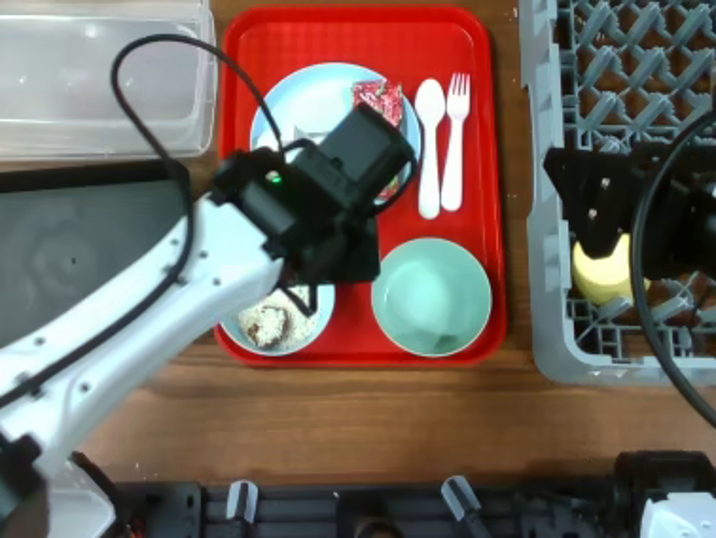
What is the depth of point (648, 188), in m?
0.503
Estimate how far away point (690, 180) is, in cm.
48.8
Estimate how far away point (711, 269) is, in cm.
50.3
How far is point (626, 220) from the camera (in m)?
0.506
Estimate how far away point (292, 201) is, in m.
0.522
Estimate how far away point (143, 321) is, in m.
0.457
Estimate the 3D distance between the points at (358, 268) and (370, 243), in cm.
2.2
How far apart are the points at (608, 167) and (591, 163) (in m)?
0.018
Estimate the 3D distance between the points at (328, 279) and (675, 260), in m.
0.273
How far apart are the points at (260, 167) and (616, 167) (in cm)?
21.0
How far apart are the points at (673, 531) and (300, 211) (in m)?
0.386
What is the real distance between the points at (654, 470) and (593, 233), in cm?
29.4
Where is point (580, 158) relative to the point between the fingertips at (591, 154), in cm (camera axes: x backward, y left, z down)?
5.8, 2.5, 0.5
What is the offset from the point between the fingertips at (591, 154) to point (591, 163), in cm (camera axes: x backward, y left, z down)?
7.0, 2.2, 0.9
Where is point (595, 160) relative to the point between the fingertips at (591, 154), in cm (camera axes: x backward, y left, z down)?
7.4, 2.0, 0.7
